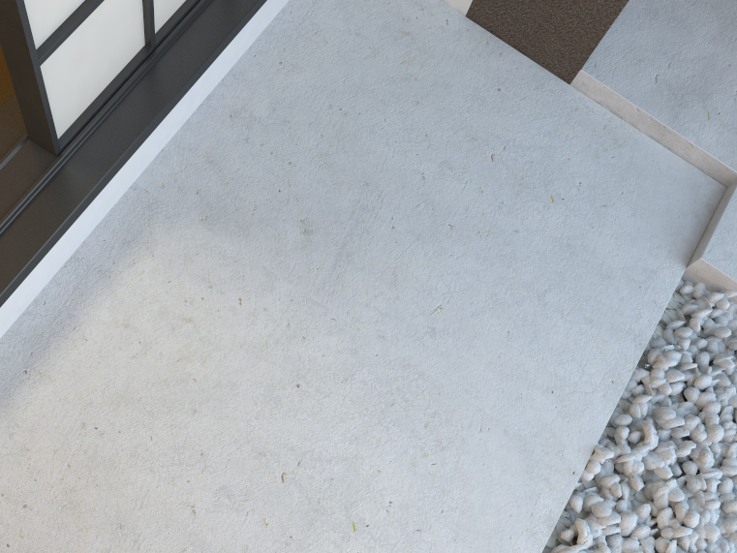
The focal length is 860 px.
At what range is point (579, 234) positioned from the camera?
204 centimetres

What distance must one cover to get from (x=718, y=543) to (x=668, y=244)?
0.71 m

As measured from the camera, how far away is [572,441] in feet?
5.99

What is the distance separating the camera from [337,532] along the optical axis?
165cm

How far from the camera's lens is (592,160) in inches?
83.8

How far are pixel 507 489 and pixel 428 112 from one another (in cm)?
90

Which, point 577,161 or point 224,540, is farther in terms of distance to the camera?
point 577,161

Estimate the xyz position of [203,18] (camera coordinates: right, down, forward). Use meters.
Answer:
(-0.35, -0.54, 1.89)

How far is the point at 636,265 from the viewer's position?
80.2 inches

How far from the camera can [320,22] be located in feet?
6.95

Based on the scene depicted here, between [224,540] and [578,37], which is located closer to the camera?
[224,540]

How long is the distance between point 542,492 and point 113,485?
873 millimetres

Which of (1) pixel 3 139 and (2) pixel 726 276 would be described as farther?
(2) pixel 726 276

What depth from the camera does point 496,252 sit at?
6.47 ft

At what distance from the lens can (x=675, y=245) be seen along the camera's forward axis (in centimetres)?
208

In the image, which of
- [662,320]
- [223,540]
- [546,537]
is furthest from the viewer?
[662,320]

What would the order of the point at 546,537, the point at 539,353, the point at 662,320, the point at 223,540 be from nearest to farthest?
the point at 223,540
the point at 546,537
the point at 539,353
the point at 662,320

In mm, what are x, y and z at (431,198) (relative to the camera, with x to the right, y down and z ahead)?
(144, -177, 1993)

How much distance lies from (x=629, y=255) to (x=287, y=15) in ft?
3.25

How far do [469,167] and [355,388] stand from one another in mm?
618

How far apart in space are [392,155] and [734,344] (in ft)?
3.00

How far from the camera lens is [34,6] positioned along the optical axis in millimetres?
1370

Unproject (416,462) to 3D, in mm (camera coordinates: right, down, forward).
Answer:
(100, 383, 1735)
